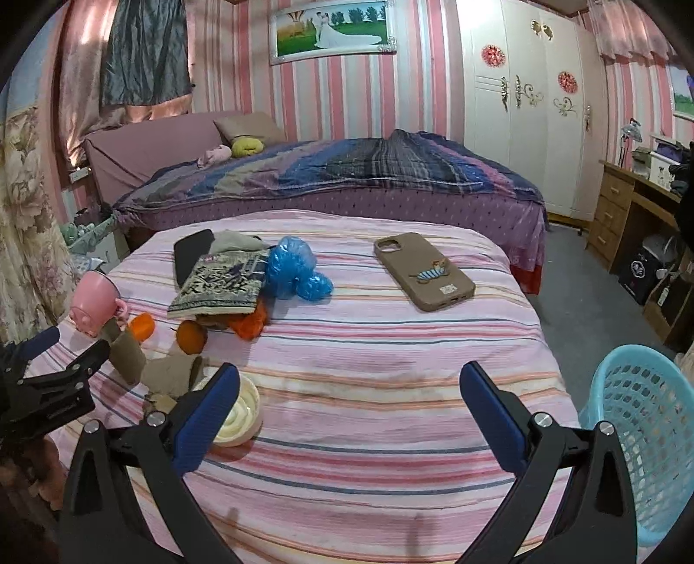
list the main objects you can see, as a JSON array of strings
["striped surface", "bed", "brown phone case", "blue plastic bag", "patterned folded cloth", "pink mug", "round cream-coloured container", "orange round items", "light blue basket", "white wardrobe", "wooden desk", "framed picture", "curtains", "gripper jaws"]

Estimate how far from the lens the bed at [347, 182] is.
84.3 cm

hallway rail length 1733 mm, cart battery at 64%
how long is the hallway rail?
1733 mm

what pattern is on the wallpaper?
It has vertical stripes in pink and white tones.

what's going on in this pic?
A gripper is held over a striped surface with a phone case, a blue plastic bag, a cloth, a pink mug and other small items on it, in a bedroom with a bed and a white wardrobe behind.

